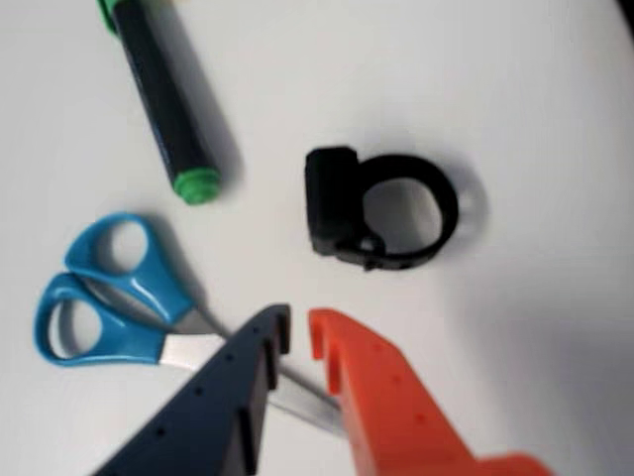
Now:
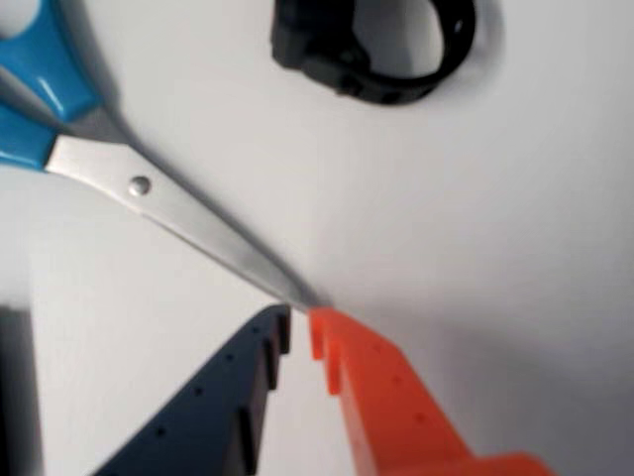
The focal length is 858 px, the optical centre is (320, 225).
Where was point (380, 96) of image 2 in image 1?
[398, 266]
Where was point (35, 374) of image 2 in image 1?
out of view
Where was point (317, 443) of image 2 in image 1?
out of view
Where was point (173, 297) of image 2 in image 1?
[271, 438]
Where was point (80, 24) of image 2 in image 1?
[168, 243]
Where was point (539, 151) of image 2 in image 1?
[529, 285]
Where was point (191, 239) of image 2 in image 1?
[276, 397]
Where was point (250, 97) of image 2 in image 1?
[301, 279]
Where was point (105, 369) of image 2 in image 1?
out of view
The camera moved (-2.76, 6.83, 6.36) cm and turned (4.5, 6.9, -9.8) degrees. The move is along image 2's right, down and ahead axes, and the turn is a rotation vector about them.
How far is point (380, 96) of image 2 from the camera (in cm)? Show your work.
Match in image 1: (398, 266)
Lens distortion: small
With the camera's turn undone = (398, 266) rotated by (-4.5, -6.9, 9.8) degrees = (281, 337)
Parallax in y = 337 − 96 = 241 px
Pixels from centre = 337 − 225 = 112 px
Depth = (focal length × move down − pixels from centre × move ahead) / parallax = (858 × 6.83 − 112 × 6.36) / 241 = (5860.14 − 712.32) / 241 = 5147.82 / 241 = 21.4 cm
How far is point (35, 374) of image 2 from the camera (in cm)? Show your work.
Match in image 1: out of view, so can't triangulate
Depth ≈ 20.8 cm
